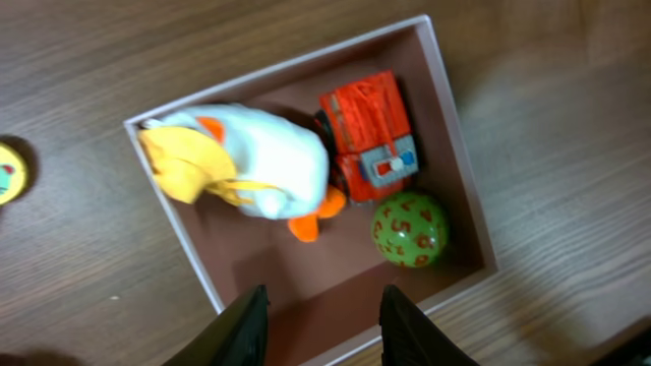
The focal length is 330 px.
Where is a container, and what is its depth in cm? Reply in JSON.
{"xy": [327, 276], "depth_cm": 30.5}
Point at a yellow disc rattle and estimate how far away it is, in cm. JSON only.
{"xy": [12, 163], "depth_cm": 22.9}
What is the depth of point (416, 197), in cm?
26.6
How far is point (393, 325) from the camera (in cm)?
7.9
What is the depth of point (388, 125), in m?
0.227
